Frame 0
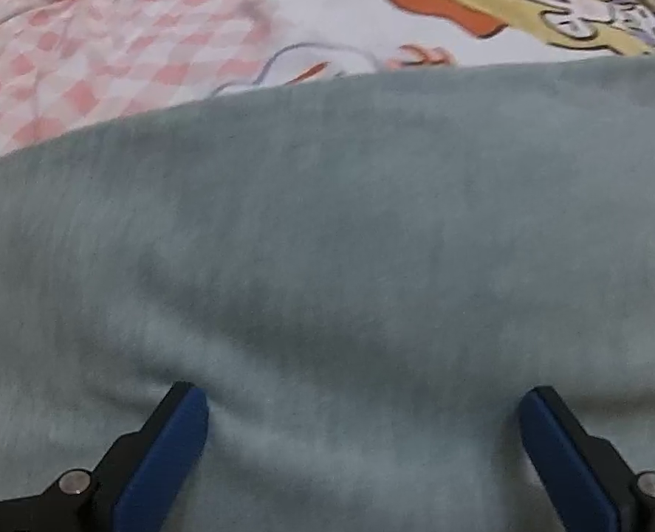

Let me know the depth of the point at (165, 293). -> It's 127 mm away.
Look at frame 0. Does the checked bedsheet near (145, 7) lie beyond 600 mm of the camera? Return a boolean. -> false
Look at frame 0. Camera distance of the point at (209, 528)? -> Roughly 104 mm from the viewpoint.
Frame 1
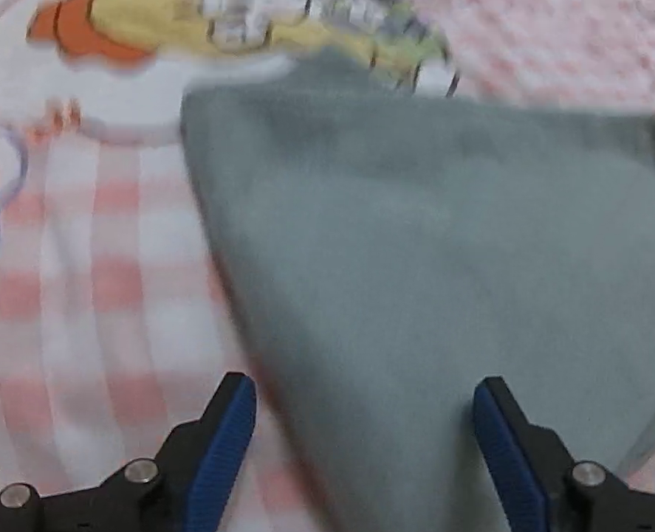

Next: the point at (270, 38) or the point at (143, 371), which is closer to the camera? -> The closer one is the point at (143, 371).
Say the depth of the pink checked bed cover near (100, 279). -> 132 mm.
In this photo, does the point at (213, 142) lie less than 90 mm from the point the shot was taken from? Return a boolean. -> false
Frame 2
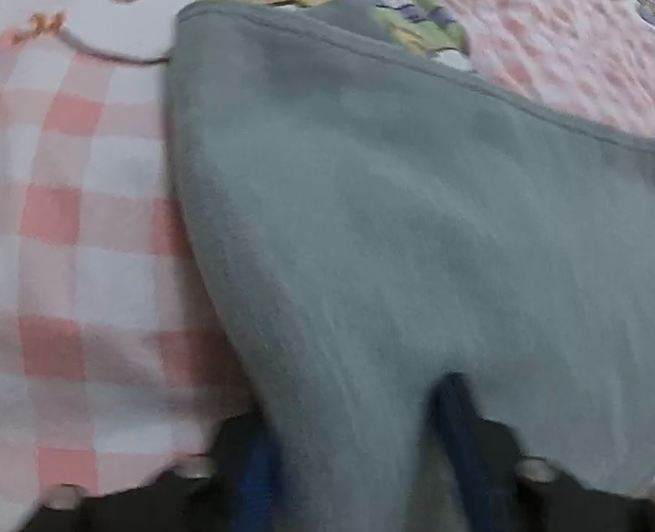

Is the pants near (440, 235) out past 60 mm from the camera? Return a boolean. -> true
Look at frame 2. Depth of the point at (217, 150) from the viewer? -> That's 117 mm.
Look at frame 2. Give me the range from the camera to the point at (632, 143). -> Looks like 209 mm.
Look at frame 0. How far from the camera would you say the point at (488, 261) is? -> The point at (488, 261) sits about 123 mm away.
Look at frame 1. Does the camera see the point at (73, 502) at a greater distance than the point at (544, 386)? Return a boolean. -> false
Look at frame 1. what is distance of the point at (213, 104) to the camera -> About 160 mm.
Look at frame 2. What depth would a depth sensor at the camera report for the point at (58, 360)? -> It's roughly 95 mm from the lens.
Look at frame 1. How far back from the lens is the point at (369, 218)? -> About 156 mm.
